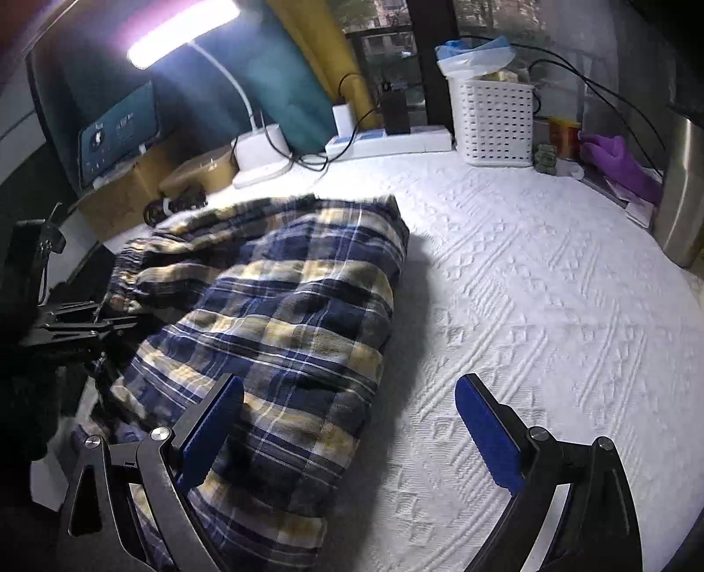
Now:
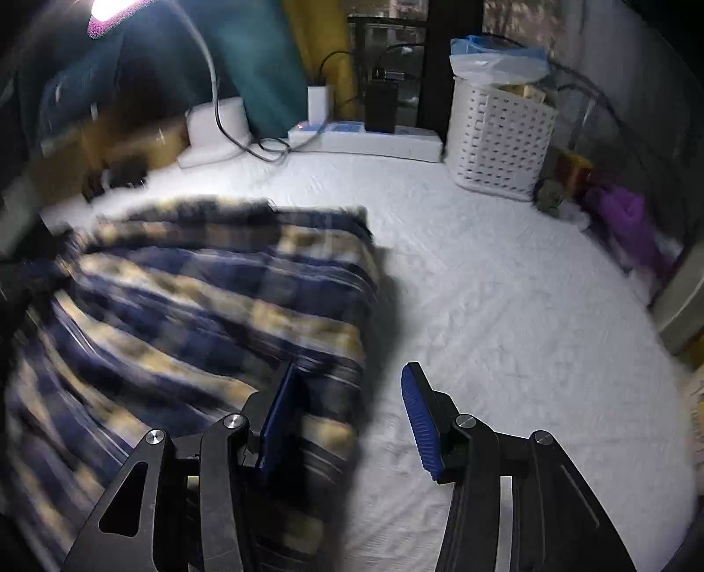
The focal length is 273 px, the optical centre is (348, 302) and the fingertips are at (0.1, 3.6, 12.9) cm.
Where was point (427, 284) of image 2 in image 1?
[452, 230]
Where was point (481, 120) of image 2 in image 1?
[473, 108]
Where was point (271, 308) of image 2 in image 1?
[315, 263]
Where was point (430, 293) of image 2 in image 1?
[455, 235]
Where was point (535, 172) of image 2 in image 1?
[528, 140]
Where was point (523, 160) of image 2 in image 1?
[515, 133]
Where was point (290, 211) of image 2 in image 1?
[331, 200]
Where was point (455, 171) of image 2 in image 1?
[464, 153]
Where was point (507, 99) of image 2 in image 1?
[488, 86]
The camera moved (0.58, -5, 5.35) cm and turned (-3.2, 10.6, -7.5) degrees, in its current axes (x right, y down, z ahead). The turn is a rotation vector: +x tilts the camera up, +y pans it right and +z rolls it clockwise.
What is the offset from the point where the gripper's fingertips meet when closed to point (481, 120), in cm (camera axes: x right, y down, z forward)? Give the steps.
In image 1: (473, 108)
Lens distortion: too large to triangulate
Estimated depth: about 18.1 cm
Right of the camera: about 11.8 cm
Down from the camera: about -16.2 cm
From the fingertips = (right, down, depth) - fingertips = (11.8, -16.2, 18.1) - (0.1, 3.6, 12.9) = (11.7, -19.8, 5.2) cm
Between the fingers? no
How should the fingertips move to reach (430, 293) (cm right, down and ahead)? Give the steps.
In image 1: (455, 235)
Lens distortion: too large to triangulate
Estimated depth: about 15.6 cm
Right of the camera = (x - centre x) * depth / focal length = (430 - 348) * 15.6 / 273 = 4.7 cm
Down from the camera = (y - centre y) * depth / focal length = (293 - 302) * 15.6 / 273 = -0.5 cm
From the fingertips = (right, down, depth) - fingertips = (4.7, -0.5, 15.6) - (0.1, 3.6, 12.9) = (4.6, -4.1, 2.7) cm
Between the fingers? no
